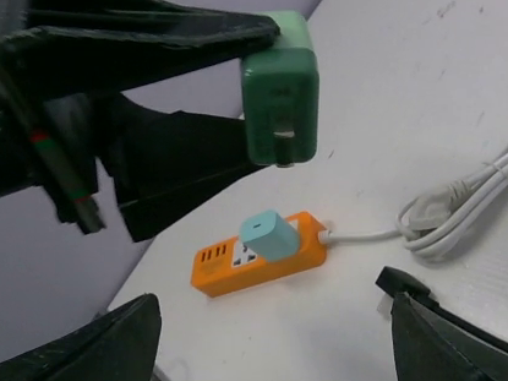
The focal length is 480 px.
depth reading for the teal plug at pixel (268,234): 0.438 m
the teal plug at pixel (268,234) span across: 0.053 m
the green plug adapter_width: 0.025 m
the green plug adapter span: 0.056 m
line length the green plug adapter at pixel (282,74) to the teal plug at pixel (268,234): 0.286 m
